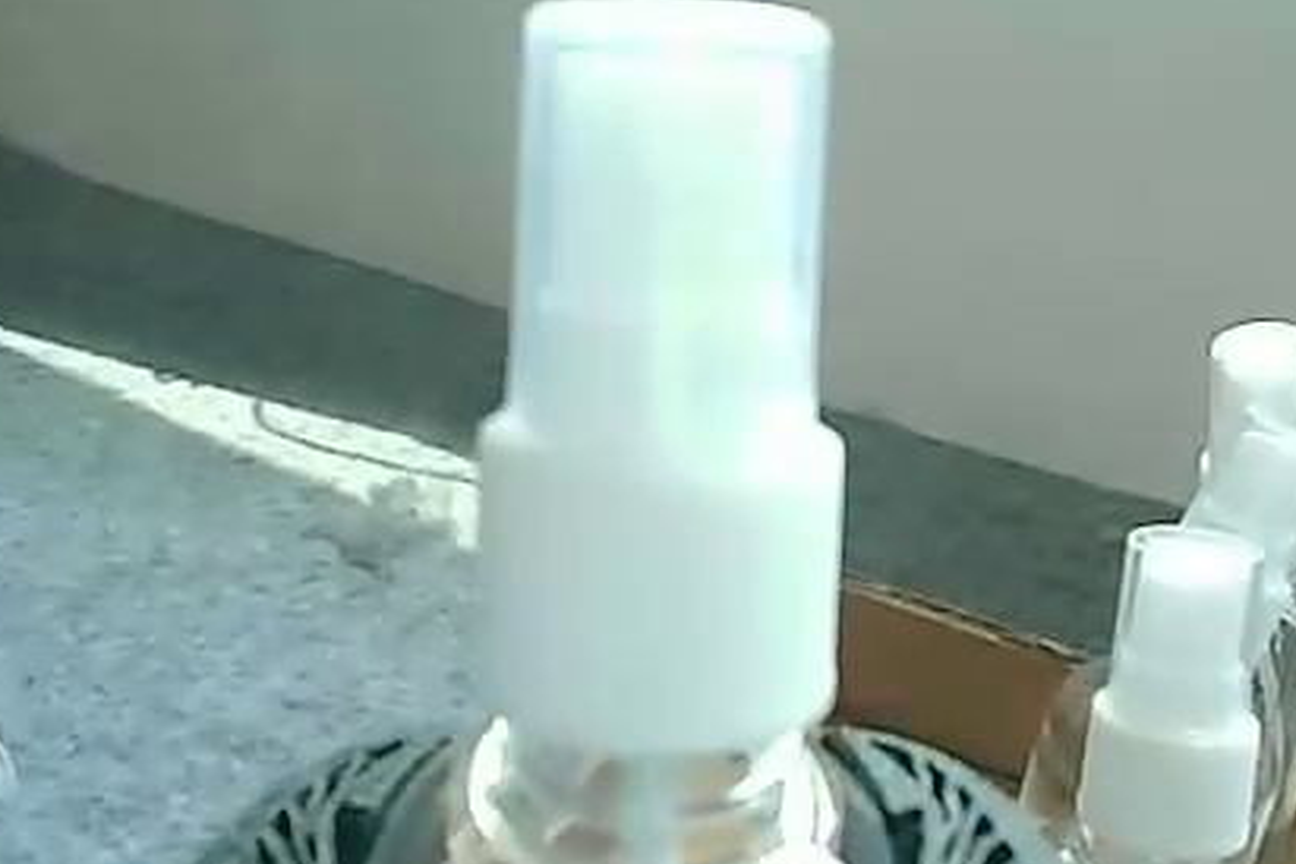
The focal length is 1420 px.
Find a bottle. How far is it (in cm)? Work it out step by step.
Pixel: (1168, 767)
Edge pixels: (1076, 810), (1249, 808)
Span in the image = √((1249 - 1076)² + (810 - 808)²) = 173 px
Actual span ≈ 2.3 cm
Depth = focal length · actual span / span in the image = 1420 · 2.3 / 173 = 18.9 cm
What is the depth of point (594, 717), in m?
0.090
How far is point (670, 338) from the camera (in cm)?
8.5
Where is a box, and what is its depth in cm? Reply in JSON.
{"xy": [934, 673], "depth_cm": 36.7}
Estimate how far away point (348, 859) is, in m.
0.098
